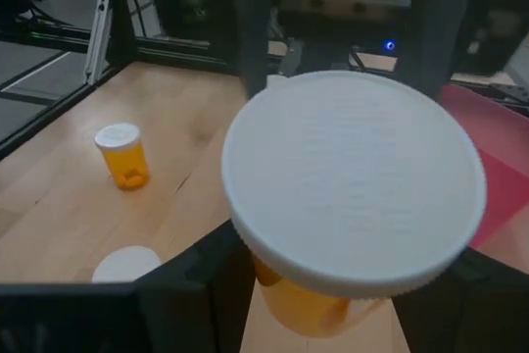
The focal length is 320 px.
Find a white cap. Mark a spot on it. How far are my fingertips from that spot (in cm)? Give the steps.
Where the fingertips would meet: pixel (315, 230), depth ≈ 10.9 cm
White cap: pixel (355, 180), depth ≈ 5.3 cm
Forward = object depth - fingertip depth = 5.3 - 10.9 = -5.6 cm
Right of the fingertips ≈ 0.1 cm
Down from the fingertips ≈ -1.8 cm
Total distance = sqrt(forward^2 + right^2 + down^2) = sqrt((-5.6)^2 + 0.1^2 + (-1.8)^2) = 5.9 cm
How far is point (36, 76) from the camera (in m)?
2.40
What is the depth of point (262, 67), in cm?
12.5
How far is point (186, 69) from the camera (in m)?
0.61
